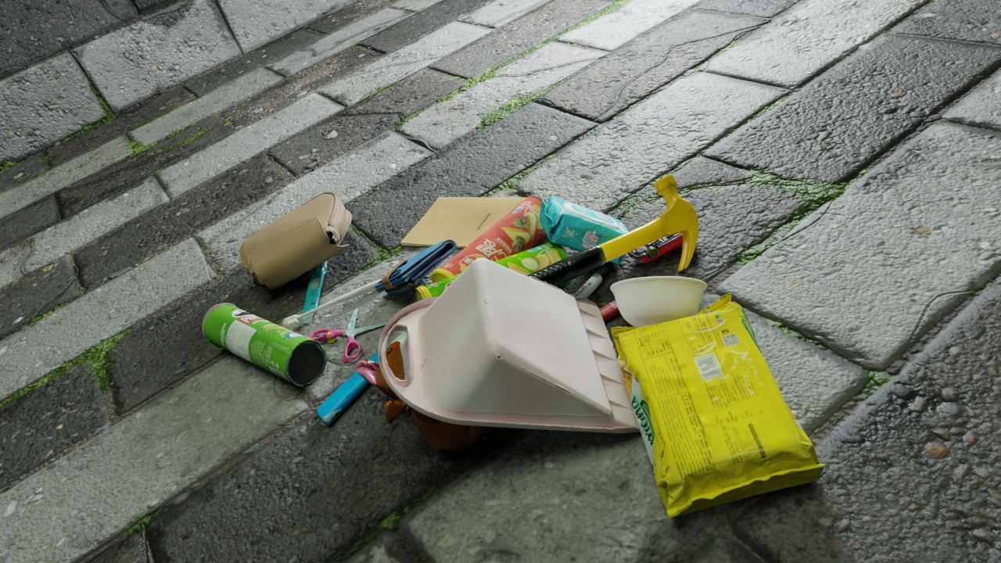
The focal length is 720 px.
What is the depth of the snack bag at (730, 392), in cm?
75.8
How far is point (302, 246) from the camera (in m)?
1.22
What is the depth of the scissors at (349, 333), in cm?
109.5
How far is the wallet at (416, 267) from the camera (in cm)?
111.8
